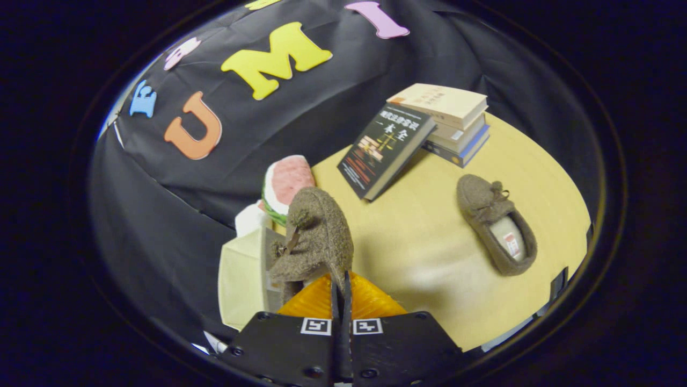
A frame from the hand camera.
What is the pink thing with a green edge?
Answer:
Something like a watermelon slice
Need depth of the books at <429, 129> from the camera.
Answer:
Somewhere near 33.4 cm.
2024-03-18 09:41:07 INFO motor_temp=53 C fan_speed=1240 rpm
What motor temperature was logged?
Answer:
The logged motor temperature was 53 C.
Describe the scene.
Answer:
A gripper holds a brown fuzzy shoe near a pale container, while a similar shoe sits on a light wooden table. A dark book leans on a stack of books at the back of the table. Behind it, colourful letters are attached to a black cloth.
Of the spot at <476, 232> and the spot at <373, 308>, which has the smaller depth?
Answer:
Closer: the spot at <373, 308>
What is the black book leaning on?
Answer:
The black book is leaning against a stack of other books.
